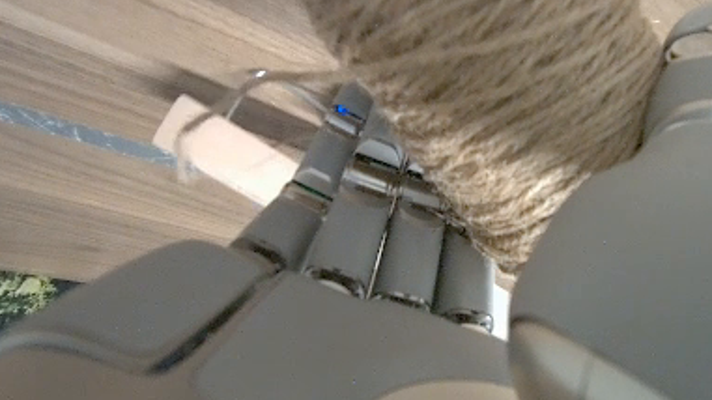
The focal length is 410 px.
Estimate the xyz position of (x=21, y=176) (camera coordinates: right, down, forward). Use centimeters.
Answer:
(-23.0, -1.5, 36.3)

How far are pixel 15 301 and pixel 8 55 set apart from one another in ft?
1.032

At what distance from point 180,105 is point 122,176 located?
107 mm

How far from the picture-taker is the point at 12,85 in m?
0.288

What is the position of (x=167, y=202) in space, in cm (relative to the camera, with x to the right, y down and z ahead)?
(-14.5, 0.2, 38.4)

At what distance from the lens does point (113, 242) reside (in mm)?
445

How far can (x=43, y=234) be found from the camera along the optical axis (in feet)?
1.435

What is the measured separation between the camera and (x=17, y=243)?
454 mm

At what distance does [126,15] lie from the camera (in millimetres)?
241

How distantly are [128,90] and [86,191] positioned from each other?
5.01 inches

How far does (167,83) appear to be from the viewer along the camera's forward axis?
0.275 meters

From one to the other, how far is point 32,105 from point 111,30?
0.088m

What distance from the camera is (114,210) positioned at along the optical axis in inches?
15.64

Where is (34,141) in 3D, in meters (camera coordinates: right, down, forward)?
(-0.201, -0.035, 0.330)

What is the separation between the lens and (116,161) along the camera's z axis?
34.3 centimetres

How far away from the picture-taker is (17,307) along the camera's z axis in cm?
49.6
